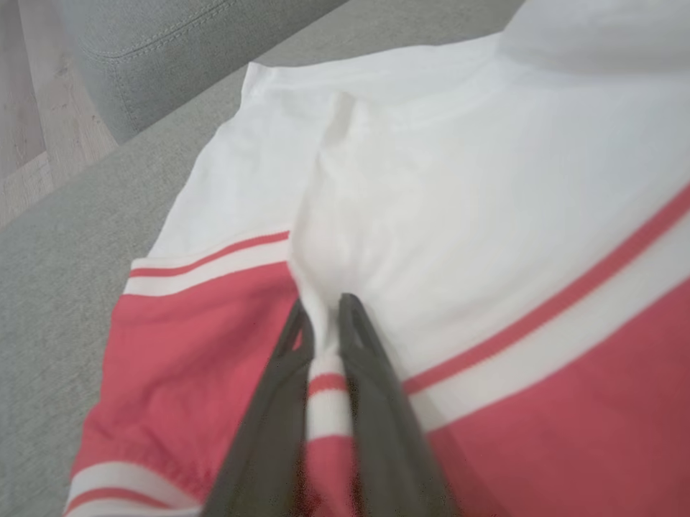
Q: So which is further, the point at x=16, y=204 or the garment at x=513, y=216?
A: the point at x=16, y=204
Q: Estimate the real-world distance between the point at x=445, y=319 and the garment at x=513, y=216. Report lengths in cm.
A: 3.8 cm
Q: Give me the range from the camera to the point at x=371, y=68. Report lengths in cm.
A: 15.9 cm
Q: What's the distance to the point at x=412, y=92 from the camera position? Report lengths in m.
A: 0.143 m
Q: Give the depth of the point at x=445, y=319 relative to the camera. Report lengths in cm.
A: 9.2 cm
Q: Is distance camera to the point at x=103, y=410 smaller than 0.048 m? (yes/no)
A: no
